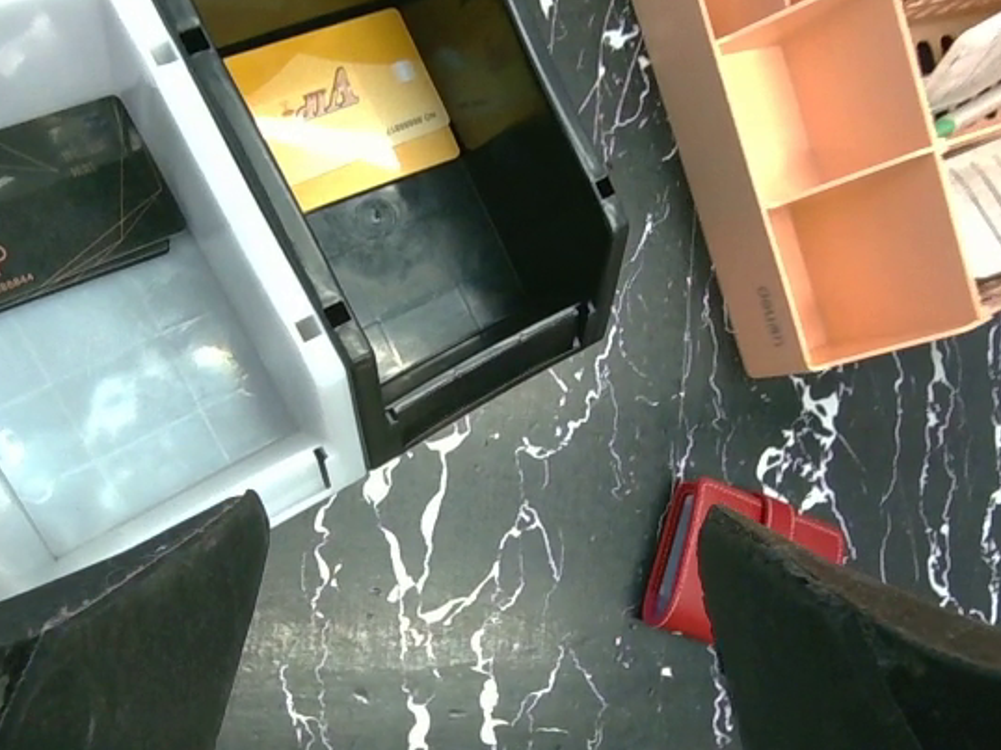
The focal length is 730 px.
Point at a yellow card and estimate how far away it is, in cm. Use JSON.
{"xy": [345, 103], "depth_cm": 30.0}
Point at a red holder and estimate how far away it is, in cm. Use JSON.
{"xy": [676, 609], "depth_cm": 34.4}
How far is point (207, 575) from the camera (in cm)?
11.8
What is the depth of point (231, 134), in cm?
21.6
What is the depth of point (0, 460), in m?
0.255
